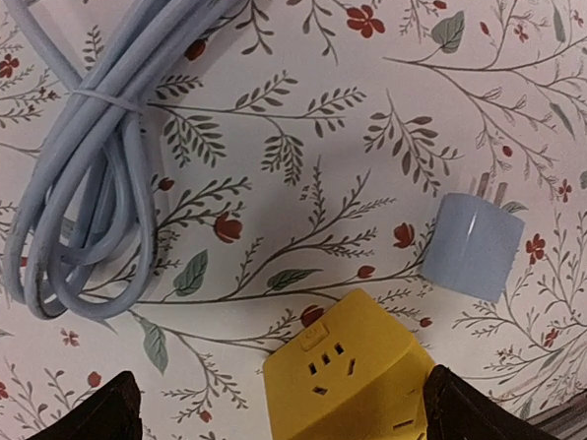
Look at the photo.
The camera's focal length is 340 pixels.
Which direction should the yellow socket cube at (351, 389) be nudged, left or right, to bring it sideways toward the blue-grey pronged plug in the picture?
right
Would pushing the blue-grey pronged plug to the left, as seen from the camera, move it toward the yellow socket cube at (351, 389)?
yes
